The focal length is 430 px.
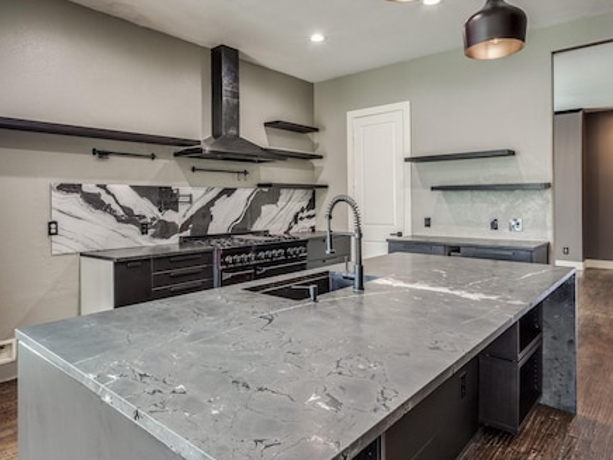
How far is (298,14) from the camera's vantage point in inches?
136

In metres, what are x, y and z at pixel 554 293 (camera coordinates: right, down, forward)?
(1.46, 0.37, 2.56)

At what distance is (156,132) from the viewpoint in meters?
3.80

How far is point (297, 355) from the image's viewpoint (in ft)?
3.68

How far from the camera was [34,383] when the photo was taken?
4.26ft

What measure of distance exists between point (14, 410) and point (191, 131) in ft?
8.52

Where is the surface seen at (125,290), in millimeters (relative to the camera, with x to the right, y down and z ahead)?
(-1259, 416, 2975)

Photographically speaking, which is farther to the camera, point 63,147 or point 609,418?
point 63,147

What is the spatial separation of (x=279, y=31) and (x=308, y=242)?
6.67 feet

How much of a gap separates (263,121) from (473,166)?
91.3 inches

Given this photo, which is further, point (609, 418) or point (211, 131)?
point (211, 131)

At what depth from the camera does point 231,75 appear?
13.6 ft

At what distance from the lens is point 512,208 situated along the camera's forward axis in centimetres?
409

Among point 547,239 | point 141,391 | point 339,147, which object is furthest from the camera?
point 339,147

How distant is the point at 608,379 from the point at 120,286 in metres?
3.41

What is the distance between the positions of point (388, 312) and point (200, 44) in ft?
11.6

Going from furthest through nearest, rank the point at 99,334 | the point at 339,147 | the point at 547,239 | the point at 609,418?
the point at 339,147, the point at 547,239, the point at 609,418, the point at 99,334

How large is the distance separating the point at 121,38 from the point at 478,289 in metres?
3.39

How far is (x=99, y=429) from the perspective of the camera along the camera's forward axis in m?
1.02

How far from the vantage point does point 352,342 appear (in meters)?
1.22

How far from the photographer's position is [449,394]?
1936 millimetres

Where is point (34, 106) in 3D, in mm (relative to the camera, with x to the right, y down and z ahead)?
(-1979, -903, 3033)

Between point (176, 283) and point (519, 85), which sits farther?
point (519, 85)
